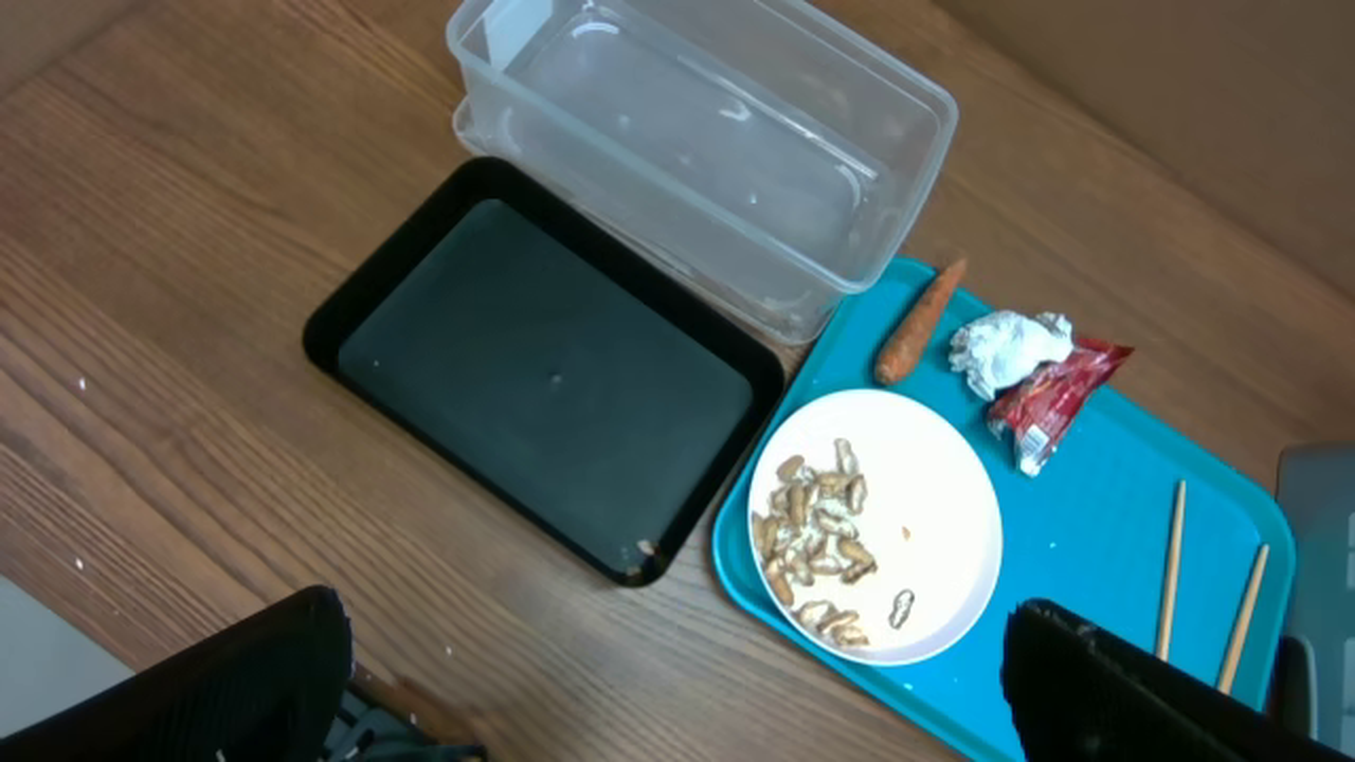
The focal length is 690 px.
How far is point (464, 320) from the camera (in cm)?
47.3
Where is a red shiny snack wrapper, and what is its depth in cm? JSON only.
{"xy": [1038, 409], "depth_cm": 51.5}
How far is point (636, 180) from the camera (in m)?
0.440
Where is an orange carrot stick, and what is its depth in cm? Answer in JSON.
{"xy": [905, 346], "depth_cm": 50.8}
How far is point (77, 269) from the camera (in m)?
0.435
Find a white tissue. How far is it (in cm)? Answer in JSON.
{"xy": [1004, 346], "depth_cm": 51.1}
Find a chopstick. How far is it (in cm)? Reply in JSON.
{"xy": [1262, 553], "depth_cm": 54.5}
